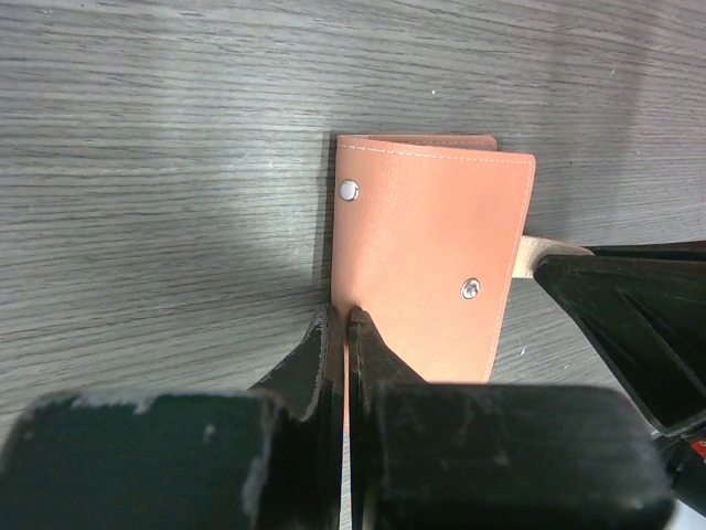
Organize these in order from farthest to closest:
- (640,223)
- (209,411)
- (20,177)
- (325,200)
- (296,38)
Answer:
(640,223)
(325,200)
(296,38)
(20,177)
(209,411)

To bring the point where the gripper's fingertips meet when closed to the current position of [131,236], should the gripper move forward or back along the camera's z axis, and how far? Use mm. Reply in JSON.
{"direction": "back", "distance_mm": 32}

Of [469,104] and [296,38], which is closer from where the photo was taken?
[296,38]

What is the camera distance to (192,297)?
0.131 m

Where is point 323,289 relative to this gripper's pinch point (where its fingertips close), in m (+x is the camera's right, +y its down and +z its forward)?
(-0.007, -0.010, 0.005)

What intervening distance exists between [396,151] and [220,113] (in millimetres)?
53

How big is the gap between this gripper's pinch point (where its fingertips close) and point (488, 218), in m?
0.065

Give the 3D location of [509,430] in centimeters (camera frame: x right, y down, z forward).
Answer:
(1.2, 1.2, 3.2)

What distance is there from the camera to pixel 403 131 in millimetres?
151

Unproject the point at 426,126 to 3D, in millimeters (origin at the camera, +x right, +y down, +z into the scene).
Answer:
(26, -51, 156)

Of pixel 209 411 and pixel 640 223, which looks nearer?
pixel 209 411

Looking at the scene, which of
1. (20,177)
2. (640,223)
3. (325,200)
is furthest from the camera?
(640,223)

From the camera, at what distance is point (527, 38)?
167 millimetres

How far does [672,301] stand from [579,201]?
76mm

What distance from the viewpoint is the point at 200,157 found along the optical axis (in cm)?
12.0

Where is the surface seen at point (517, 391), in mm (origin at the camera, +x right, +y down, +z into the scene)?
(13, 10, 34)

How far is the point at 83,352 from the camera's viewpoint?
12.0 centimetres

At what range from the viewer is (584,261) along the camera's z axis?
18.0 centimetres

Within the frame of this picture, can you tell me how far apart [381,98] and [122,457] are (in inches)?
5.30

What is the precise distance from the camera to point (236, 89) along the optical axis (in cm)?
12.0

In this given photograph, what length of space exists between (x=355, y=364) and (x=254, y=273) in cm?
5.8

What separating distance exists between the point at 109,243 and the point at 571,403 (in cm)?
11.7

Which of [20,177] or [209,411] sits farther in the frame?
[20,177]

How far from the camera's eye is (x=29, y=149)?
0.101 meters

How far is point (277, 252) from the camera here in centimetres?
14.1

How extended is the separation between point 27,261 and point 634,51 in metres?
0.256

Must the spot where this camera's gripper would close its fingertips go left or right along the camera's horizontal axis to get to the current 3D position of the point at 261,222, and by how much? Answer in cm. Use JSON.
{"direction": "left", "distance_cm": 2.5}
